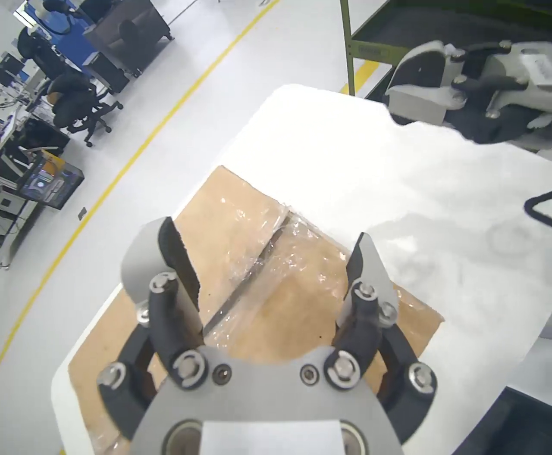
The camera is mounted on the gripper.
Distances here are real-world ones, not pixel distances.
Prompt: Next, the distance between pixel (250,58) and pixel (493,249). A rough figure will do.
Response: 2170 mm

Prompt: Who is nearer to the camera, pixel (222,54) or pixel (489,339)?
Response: pixel (489,339)

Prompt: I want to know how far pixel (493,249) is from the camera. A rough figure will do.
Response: 243 mm

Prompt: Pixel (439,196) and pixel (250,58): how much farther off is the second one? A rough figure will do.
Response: 1445 mm

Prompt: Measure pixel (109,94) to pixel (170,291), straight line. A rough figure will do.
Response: 3911 mm

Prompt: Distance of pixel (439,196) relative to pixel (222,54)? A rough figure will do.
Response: 2447 mm

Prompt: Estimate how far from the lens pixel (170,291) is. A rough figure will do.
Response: 80 mm

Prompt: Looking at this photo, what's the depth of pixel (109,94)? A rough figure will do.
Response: 2703 mm

